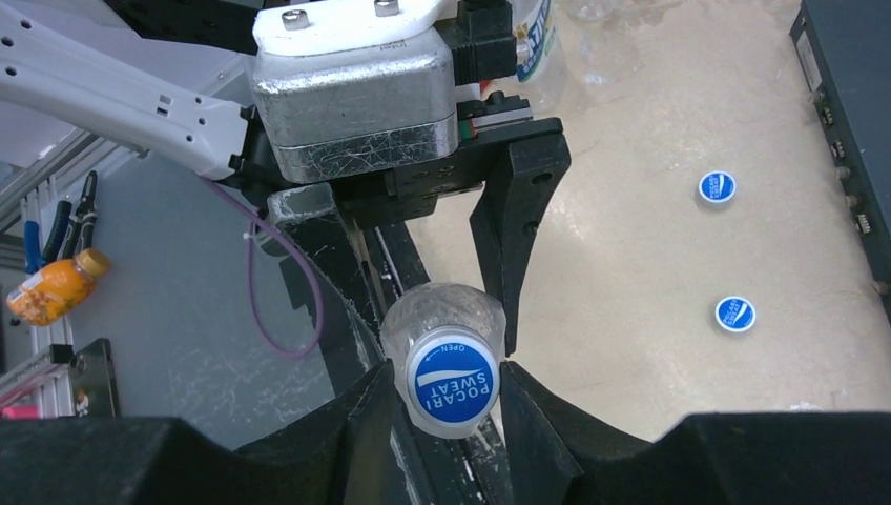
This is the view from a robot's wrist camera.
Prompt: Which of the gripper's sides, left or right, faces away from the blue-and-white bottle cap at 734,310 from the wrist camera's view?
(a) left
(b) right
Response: a

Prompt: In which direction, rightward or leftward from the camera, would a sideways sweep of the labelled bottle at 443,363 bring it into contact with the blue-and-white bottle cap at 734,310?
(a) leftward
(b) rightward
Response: b

